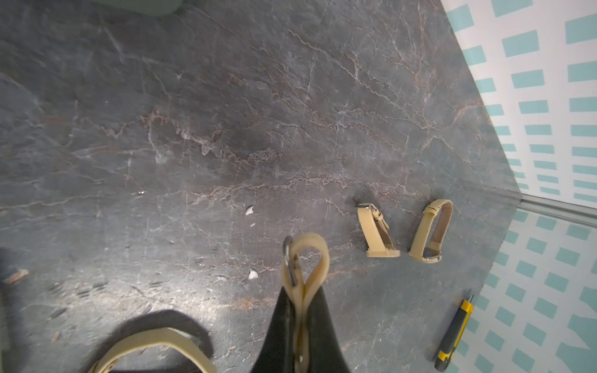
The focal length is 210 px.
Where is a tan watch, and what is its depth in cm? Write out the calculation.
Position in the image: (374, 226)
Endpoints: (372, 204), (384, 257)
Apparent size = √((384 − 372)² + (257 − 204)²) = 54 px
Physical size ≈ 6.5 cm
Distance from the camera = focal length × physical size ÷ apparent size = 210 × 6.5 ÷ 54 = 25.3 cm
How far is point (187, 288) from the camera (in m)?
0.165
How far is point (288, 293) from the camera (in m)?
0.081
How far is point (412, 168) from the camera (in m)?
0.300
